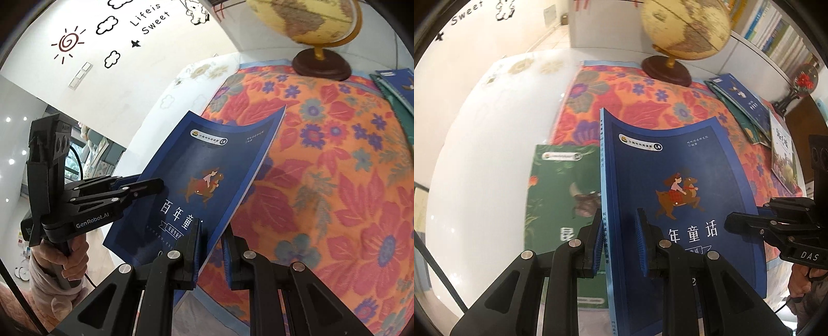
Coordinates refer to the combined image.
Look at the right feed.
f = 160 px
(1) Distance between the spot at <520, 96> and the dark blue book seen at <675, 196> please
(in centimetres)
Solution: 35.9 cm
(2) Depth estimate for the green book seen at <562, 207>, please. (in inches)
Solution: 7.4 in
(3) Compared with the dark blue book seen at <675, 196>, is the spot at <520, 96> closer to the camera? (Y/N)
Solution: N
